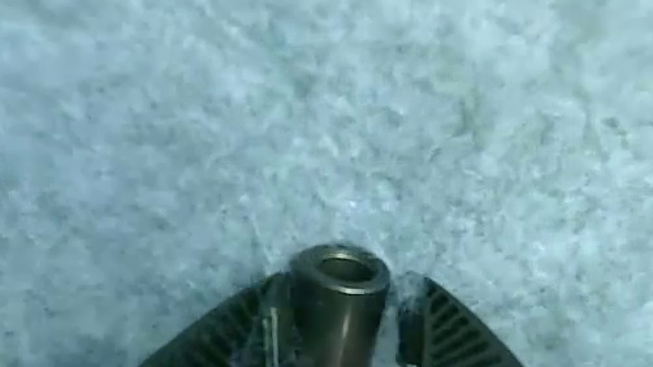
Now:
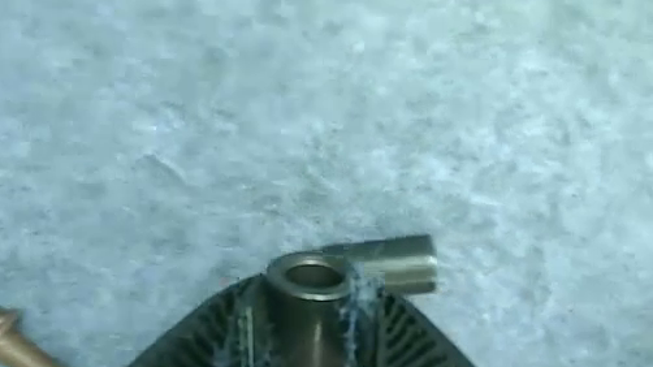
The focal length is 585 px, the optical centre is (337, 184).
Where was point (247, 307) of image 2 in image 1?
on the gripper
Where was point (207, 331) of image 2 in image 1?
on the gripper
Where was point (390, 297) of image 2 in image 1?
on the gripper
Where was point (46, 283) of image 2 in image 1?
out of view
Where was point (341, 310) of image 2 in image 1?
moved
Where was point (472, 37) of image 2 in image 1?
out of view
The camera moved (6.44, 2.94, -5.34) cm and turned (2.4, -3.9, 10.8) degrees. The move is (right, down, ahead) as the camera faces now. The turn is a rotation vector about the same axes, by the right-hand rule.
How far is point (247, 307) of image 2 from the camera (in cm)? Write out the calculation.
In image 1: it moves with the camera, so can't triangulate
Estimated depth ≈ 11.5 cm
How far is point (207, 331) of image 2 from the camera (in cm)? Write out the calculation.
In image 1: it moves with the camera, so can't triangulate
Estimated depth ≈ 10.7 cm
